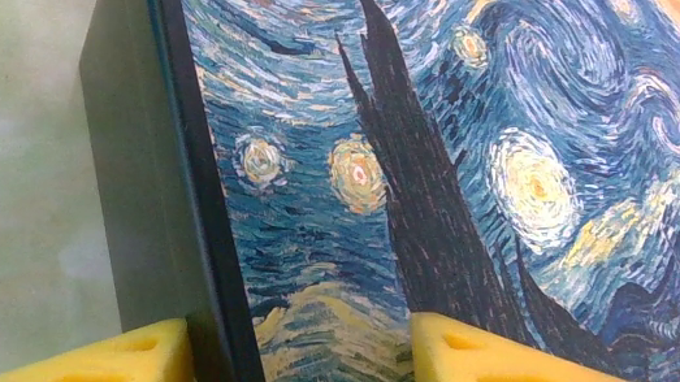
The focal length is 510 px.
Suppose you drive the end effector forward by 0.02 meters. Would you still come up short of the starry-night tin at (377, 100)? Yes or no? Yes.
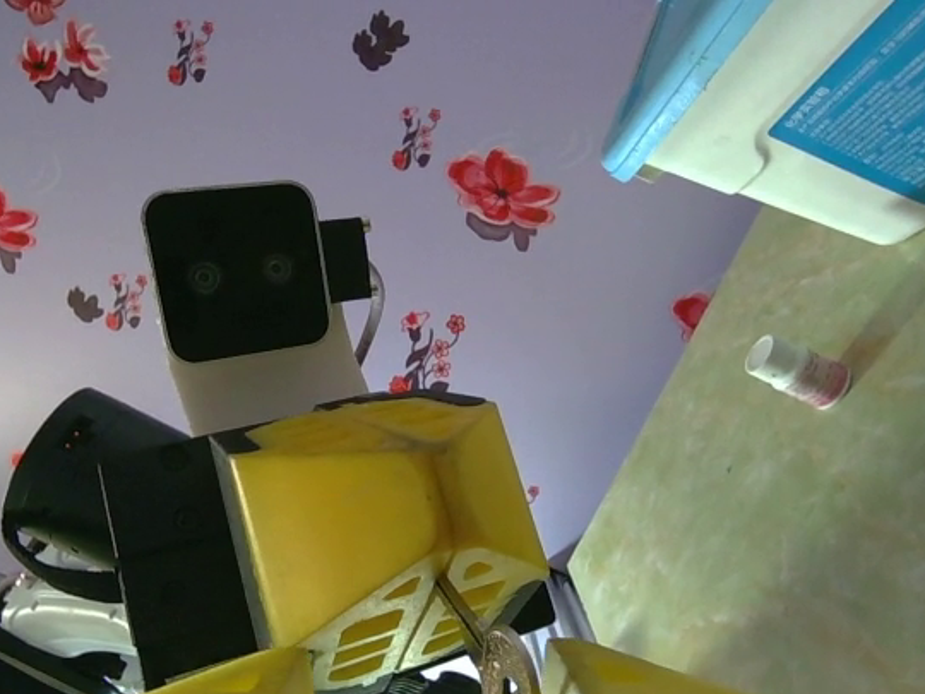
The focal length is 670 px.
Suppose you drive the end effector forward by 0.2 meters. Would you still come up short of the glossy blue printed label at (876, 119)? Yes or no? Yes.
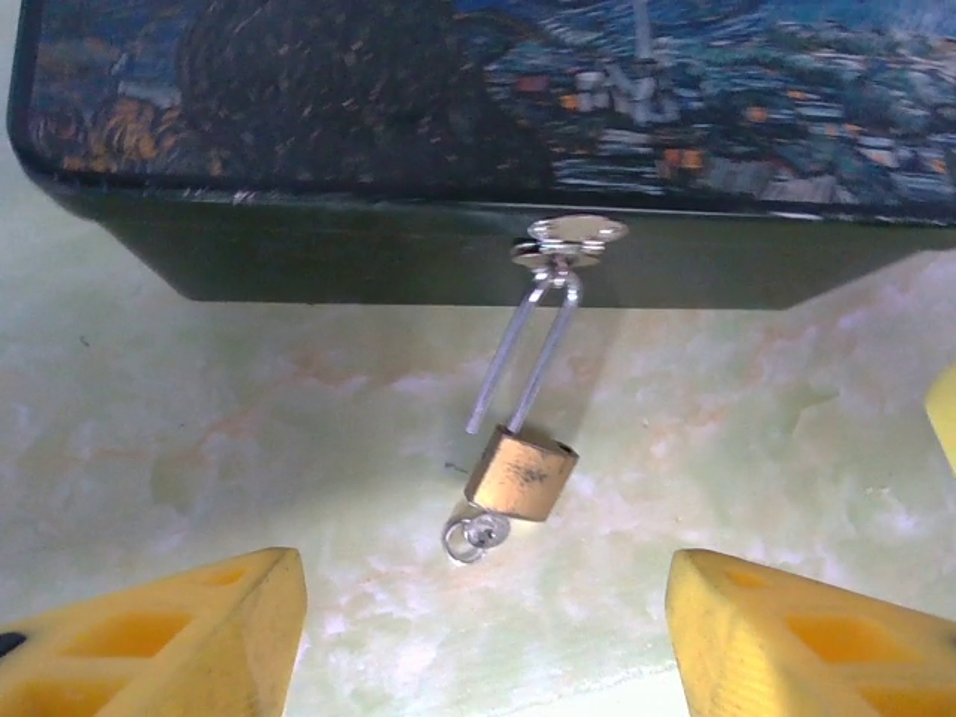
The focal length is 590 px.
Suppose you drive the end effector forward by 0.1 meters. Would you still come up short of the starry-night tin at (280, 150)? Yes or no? No.
